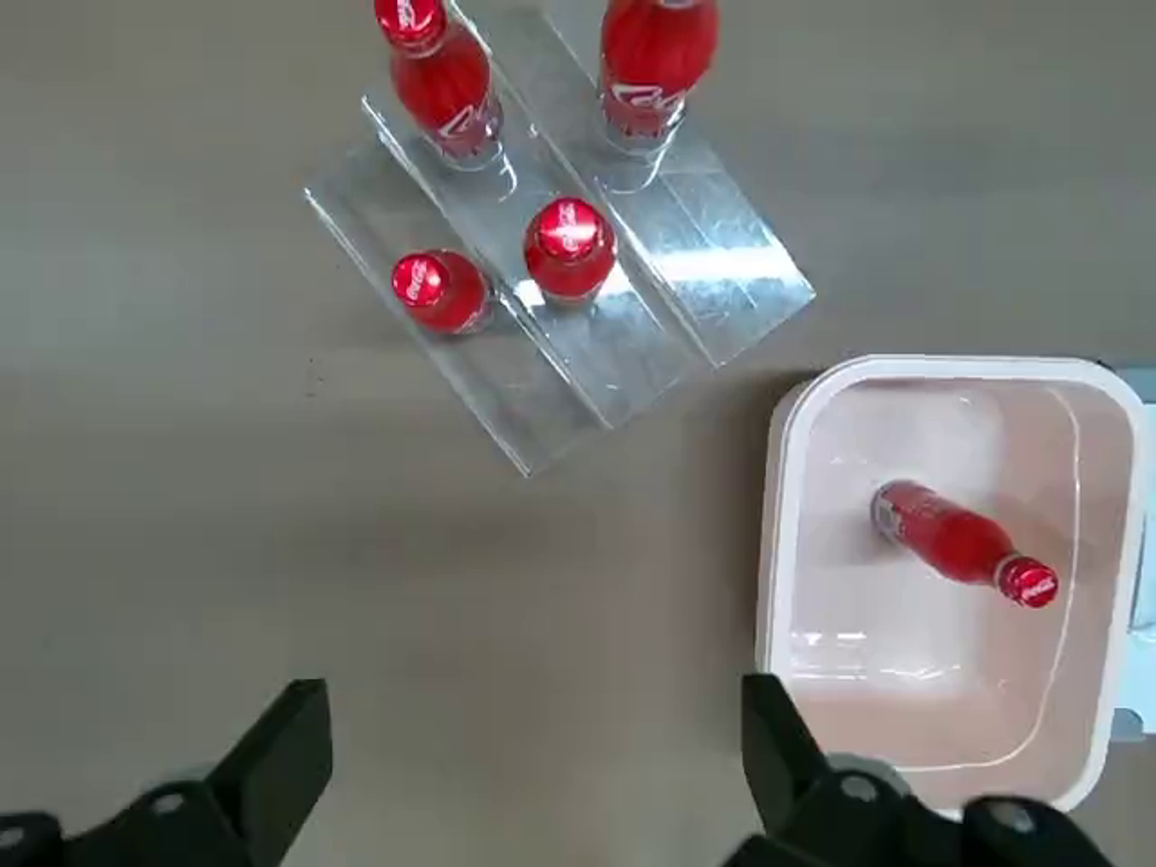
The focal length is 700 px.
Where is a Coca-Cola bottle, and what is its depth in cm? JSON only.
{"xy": [660, 44], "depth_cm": 28.8}
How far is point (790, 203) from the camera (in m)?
0.562
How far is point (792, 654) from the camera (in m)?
0.617
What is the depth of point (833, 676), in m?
0.618
